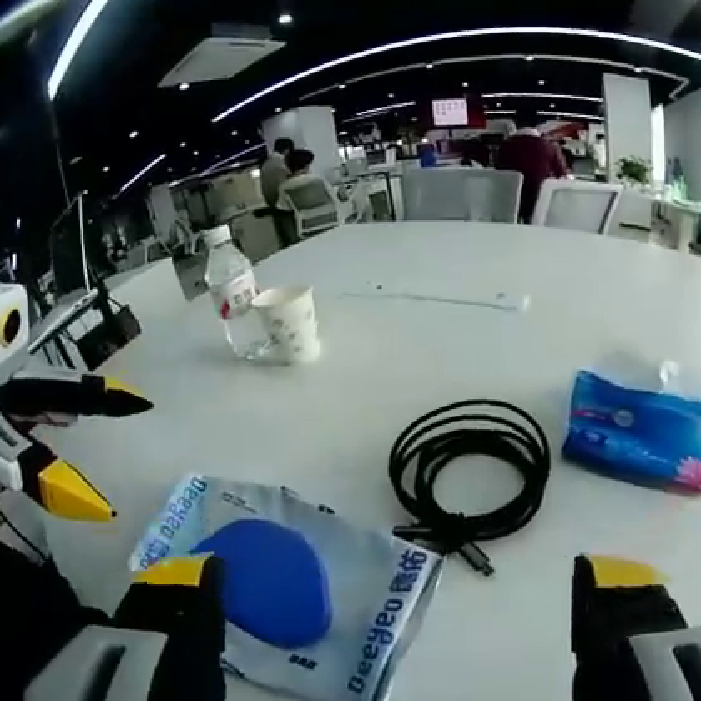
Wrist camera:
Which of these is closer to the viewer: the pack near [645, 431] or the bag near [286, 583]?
Of the bag near [286, 583] and the pack near [645, 431], the one nearer the lens is the bag.
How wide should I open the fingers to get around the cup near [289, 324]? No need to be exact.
The cup near [289, 324] measures 0.06 m across.
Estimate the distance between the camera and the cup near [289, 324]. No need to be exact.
Measured from the camera, the cup near [289, 324] is 0.38 m away.
